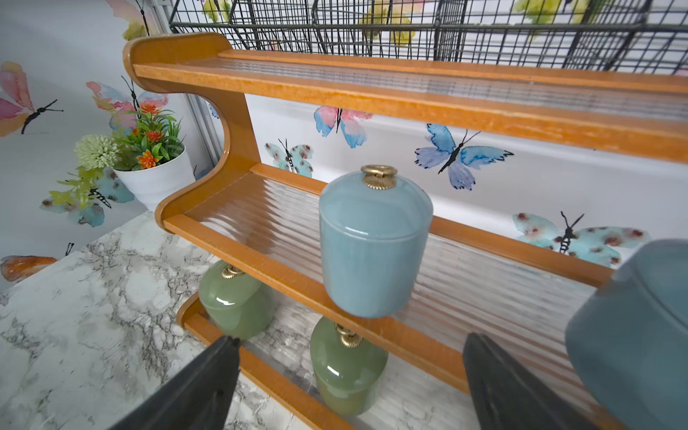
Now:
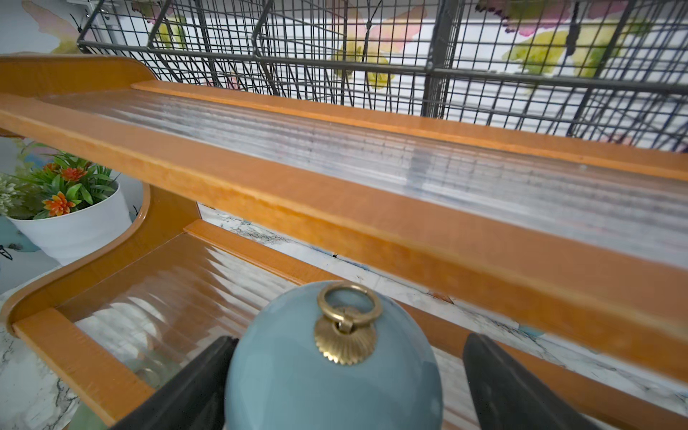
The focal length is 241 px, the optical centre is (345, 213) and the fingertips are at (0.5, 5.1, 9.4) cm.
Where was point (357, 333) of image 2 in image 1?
[385, 178]
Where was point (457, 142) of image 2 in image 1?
[454, 75]
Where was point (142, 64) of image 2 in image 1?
[223, 37]
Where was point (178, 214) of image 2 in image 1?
[246, 157]
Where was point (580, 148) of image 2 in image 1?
[540, 72]
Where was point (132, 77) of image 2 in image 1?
[218, 48]
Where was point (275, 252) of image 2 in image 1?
[313, 179]
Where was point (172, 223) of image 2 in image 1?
[243, 164]
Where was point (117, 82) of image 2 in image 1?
[210, 52]
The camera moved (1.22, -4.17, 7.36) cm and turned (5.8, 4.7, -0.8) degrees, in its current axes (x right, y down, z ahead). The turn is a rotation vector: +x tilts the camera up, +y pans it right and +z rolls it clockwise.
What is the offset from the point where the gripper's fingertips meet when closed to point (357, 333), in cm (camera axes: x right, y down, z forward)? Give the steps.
In image 1: (385, 178)
Lens distortion: small, but non-square pixels can throw off triangulation
Depth by eye: about 7.5 cm
Right of the camera: about 0.4 cm
Down from the camera: about 3.5 cm
From the fingertips = (right, down, depth) - fingertips = (0.4, 3.5, 7.5) - (0.5, 5.1, 9.4) = (-0.1, -1.6, -1.9) cm
Between the fingers? no
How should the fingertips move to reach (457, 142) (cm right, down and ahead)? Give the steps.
In image 1: (454, 75)
Lens distortion: small, but non-square pixels can throw off triangulation
Depth by eye: about 11.2 cm
Right of the camera: about 5.2 cm
Down from the camera: about -3.1 cm
From the fingertips = (right, down, depth) - fingertips = (5.2, -3.1, 11.2) - (0.5, 5.1, 9.4) = (4.7, -8.2, 1.8) cm
Between the fingers? no
